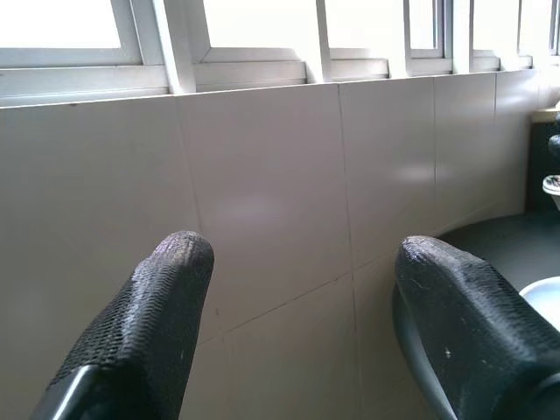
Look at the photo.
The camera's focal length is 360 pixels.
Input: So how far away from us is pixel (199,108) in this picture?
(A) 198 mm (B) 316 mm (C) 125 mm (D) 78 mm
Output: B
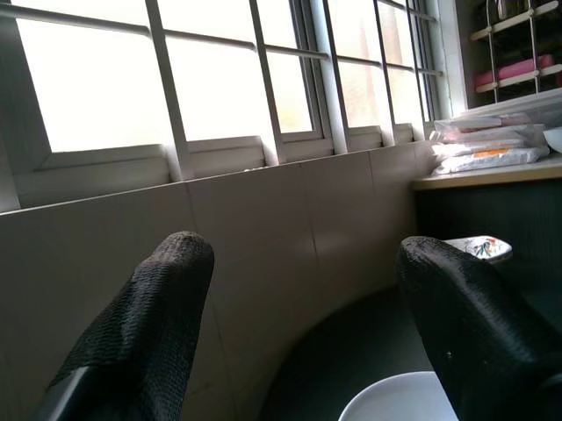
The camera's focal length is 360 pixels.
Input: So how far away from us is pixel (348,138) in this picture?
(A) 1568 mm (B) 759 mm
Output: B
